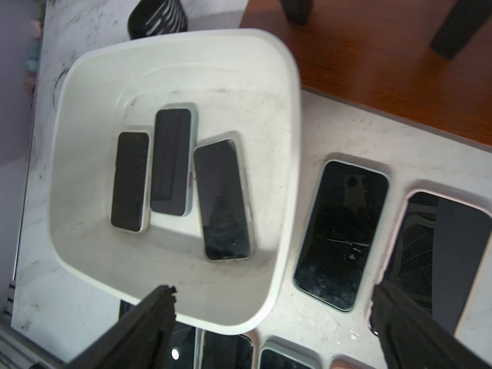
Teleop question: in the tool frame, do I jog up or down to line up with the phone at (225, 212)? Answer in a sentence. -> Move down.
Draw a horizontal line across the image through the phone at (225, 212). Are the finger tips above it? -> No.
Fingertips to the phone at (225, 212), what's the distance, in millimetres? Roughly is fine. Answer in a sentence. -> It's 206 mm.
